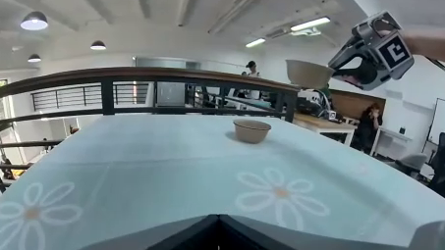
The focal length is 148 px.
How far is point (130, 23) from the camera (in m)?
4.02
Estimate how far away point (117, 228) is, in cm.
13.5
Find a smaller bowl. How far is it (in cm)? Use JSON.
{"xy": [252, 130], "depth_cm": 40.2}
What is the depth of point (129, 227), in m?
0.14
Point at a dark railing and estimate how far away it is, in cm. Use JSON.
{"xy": [147, 79], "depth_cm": 73.3}
